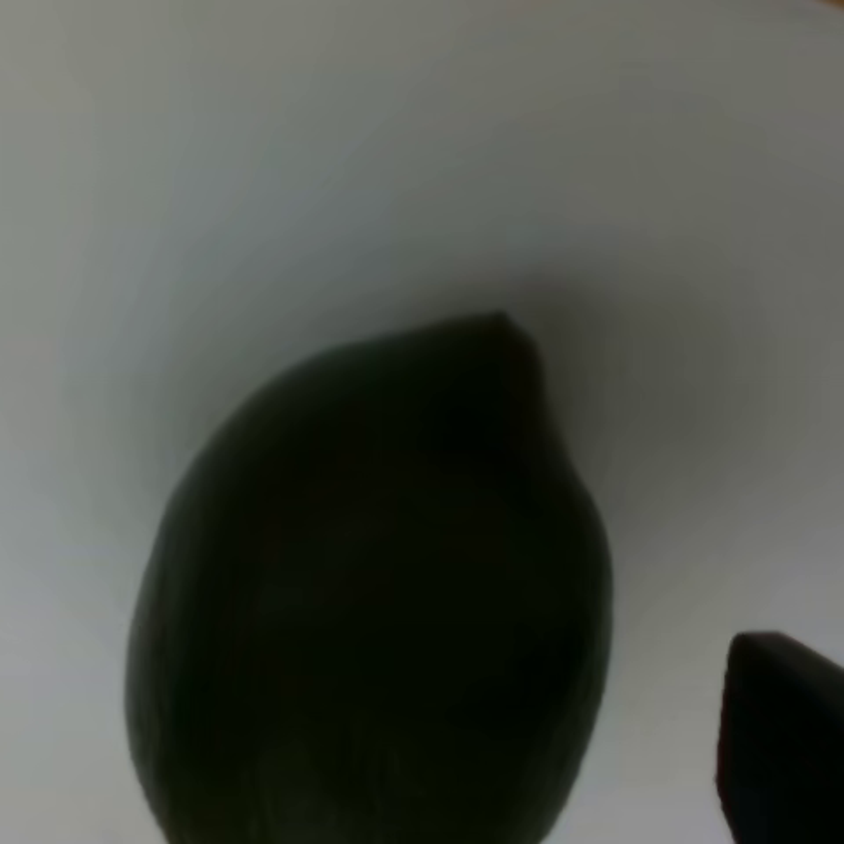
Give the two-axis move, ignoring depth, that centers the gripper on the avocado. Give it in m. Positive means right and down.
(0.008, -0.001)
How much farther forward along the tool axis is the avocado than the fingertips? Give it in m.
0.008
